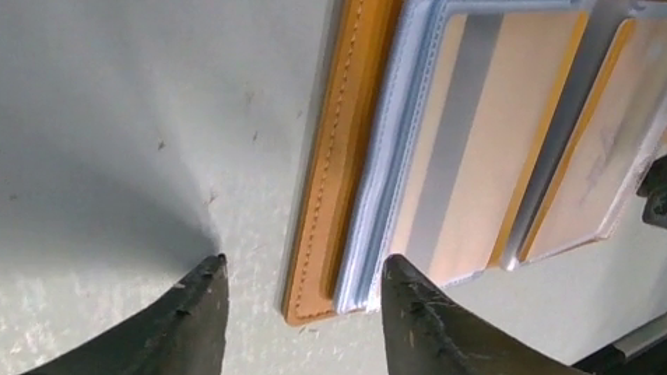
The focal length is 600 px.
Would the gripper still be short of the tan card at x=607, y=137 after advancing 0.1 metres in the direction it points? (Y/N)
N
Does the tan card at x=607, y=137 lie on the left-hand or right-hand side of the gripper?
right
